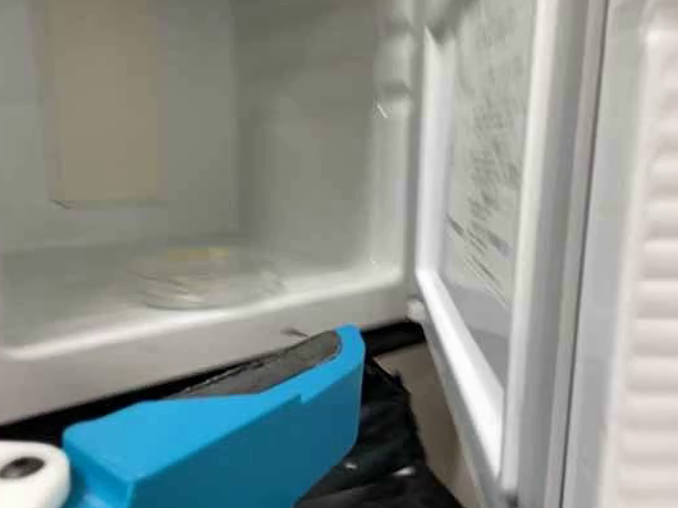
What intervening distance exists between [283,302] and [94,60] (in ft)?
0.969

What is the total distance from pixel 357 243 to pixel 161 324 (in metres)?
0.193

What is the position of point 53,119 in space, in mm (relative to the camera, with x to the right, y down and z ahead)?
(-244, -114, 502)

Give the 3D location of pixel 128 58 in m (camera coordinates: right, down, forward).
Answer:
(-0.186, -0.174, 0.521)

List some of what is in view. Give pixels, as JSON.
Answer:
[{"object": "dish", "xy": [205, 278]}]

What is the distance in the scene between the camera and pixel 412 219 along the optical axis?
434mm

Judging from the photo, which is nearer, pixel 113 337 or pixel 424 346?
pixel 113 337

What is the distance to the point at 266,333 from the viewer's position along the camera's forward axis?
1.186 feet

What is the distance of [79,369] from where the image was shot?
29.1 centimetres

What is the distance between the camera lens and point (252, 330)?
0.355m

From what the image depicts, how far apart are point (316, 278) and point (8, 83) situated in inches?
11.59

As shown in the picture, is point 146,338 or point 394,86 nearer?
point 146,338

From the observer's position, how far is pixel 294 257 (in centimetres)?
51.8

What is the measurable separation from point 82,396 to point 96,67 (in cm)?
32.7

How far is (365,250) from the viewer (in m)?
0.466

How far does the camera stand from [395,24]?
0.434m

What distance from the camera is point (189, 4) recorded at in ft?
1.771
